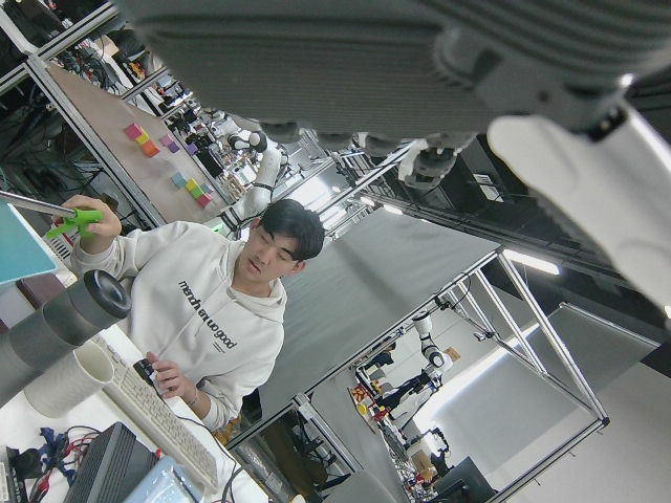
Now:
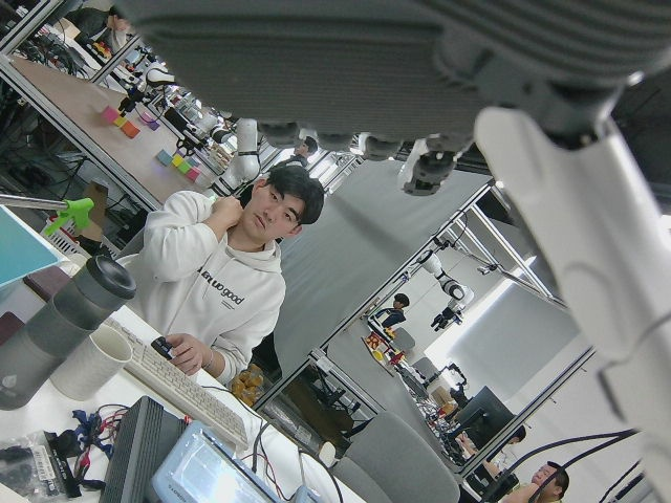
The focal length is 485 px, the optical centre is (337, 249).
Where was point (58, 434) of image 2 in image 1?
[20, 451]
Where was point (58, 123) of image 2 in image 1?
[81, 132]
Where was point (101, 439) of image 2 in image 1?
[65, 463]
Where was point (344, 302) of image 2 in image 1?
[336, 349]
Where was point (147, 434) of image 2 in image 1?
[114, 464]
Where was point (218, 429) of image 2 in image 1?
[189, 468]
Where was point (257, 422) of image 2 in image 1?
[230, 465]
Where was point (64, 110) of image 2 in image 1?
[89, 121]
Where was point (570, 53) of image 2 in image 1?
on the gripper
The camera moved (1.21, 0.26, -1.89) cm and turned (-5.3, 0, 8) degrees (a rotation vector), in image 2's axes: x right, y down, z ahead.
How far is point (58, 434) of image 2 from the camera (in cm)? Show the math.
Match in image 1: (20, 451)
Lens distortion: small
Without the rotation = (20, 451) rotated by (5.3, 0, -8) degrees = (59, 440)
Shift in y = 440 - 434 = 6 px, too small to triangulate
Depth by eye ≈ 68.8 cm
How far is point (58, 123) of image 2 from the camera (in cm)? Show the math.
Match in image 1: (81, 132)
Lens distortion: small
Without the rotation = (81, 132) rotated by (5.3, 0, -8) degrees = (58, 122)
Shift in y = 122 - 123 = -1 px, too small to triangulate
Depth by eye ≈ 195.7 cm
